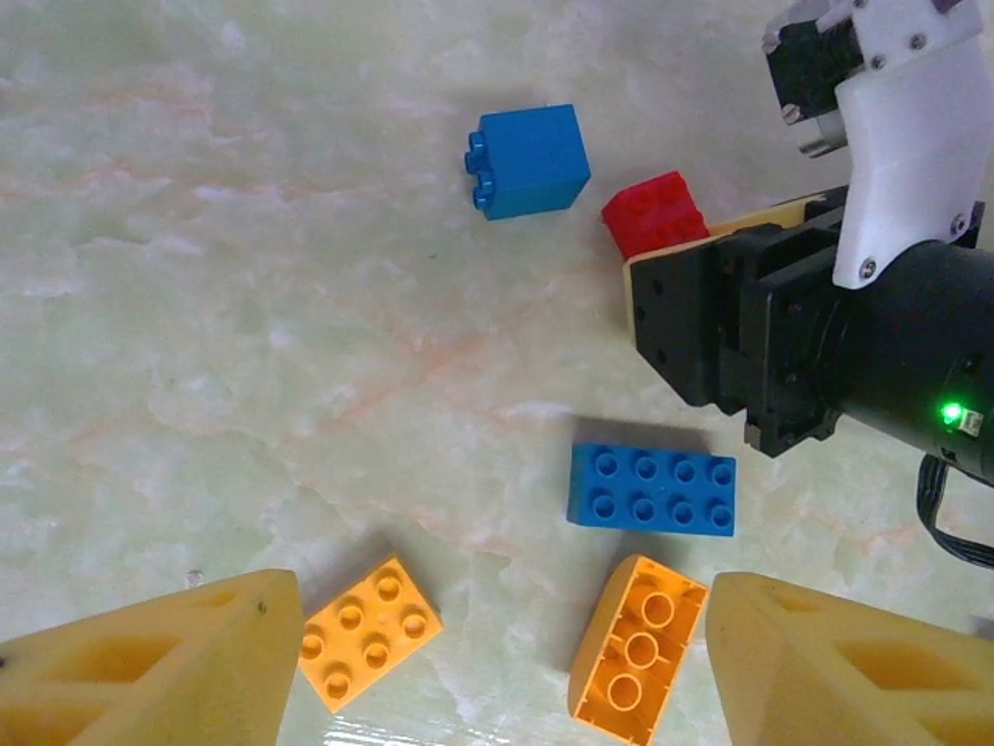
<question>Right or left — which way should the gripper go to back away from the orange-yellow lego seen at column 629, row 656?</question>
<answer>Left</answer>
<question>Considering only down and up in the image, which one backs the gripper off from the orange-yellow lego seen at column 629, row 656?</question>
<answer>Up</answer>
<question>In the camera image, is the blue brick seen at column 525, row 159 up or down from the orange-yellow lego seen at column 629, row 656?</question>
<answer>Up</answer>
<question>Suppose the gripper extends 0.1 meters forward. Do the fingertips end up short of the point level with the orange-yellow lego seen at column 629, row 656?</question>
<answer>No</answer>
